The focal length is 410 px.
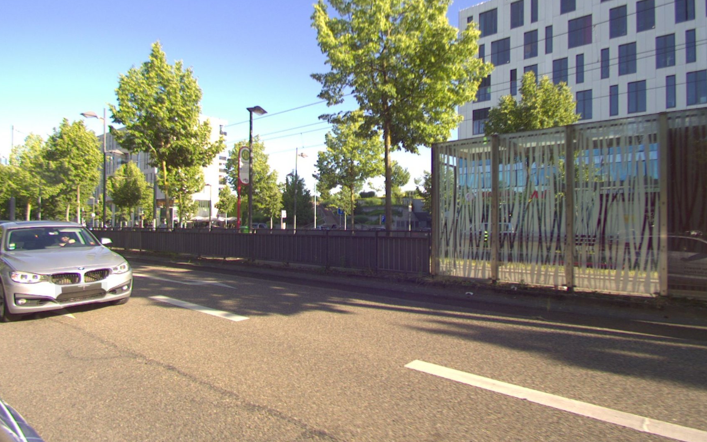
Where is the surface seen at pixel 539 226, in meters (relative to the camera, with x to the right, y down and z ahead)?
(3.11, 0.08, 7.02)

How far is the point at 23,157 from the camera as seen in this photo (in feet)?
91.6

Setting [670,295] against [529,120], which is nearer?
[670,295]

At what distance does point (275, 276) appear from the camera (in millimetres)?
10033

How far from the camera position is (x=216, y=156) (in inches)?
624

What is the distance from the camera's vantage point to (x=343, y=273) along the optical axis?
9.38 m

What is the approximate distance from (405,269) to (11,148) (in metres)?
36.0

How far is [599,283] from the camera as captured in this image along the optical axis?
6.69 meters

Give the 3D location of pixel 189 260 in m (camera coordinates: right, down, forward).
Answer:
(-5.41, 1.26, 13.47)

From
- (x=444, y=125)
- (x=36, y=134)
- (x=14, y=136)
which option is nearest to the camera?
(x=444, y=125)

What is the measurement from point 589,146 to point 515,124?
11899 millimetres

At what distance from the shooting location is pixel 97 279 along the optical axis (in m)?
7.76

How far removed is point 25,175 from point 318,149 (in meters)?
20.0

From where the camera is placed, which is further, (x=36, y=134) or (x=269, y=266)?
(x=36, y=134)

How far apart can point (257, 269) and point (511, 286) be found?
6.49 m

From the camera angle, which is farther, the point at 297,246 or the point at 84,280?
the point at 297,246

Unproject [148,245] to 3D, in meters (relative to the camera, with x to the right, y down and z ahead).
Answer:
(-7.82, 0.92, 15.58)

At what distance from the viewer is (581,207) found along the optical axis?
6.64 m

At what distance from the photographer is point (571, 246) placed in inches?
264

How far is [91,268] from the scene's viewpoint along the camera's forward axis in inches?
301

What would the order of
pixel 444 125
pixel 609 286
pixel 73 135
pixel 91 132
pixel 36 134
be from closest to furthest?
1. pixel 609 286
2. pixel 444 125
3. pixel 73 135
4. pixel 91 132
5. pixel 36 134

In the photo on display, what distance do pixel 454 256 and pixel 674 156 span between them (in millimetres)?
3972

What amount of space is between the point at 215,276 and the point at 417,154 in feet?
20.1
